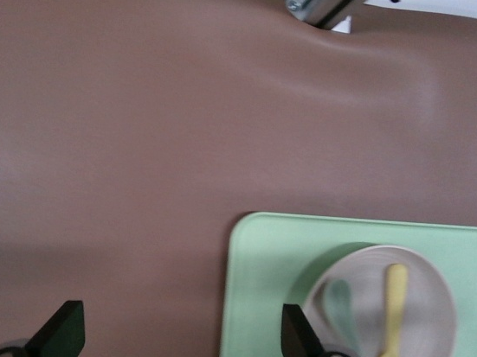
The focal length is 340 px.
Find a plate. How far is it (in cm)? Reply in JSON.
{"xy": [428, 339], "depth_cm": 39.6}
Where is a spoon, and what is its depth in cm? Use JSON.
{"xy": [337, 293], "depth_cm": 37.7}
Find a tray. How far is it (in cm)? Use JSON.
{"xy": [280, 251], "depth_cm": 37.5}
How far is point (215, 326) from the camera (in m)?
0.367
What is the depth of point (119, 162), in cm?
34.5
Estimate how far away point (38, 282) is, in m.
0.334
